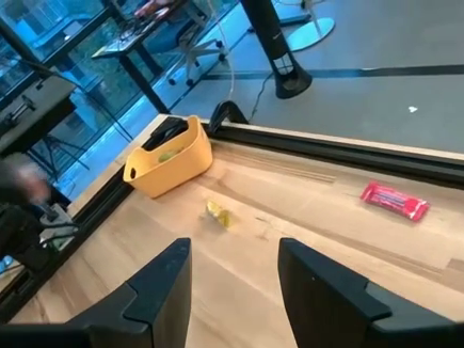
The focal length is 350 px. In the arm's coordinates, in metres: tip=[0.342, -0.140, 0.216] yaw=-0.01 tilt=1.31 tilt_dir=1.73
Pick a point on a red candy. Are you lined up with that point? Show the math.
Red candy: pixel (379, 195)
Going straight down, the gripper lands: below the image
Error right in the image ≈ 0.067 m
Error up in the image ≈ 0.208 m
Image right, in the arm's axes = (cos(yaw), sin(yaw)) = (cos(-0.01), sin(-0.01)) = (1.000, -0.010)
Image up, in the arm's axes = (-sin(yaw), cos(yaw)) = (0.010, 1.000)
Move = error right × image right + error up × image up = 0.067 × (1.000, -0.010) + 0.208 × (0.010, 1.000) = (0.069, 0.207) m
New position = tip + move = (0.342, -0.140) + (0.069, 0.207) = (0.411, 0.067) m
Length of the move = √(0.069² + 0.207²) = 0.218 m
Lined up (within 0.02 m)? 0.218 ≥ 0.02, so no
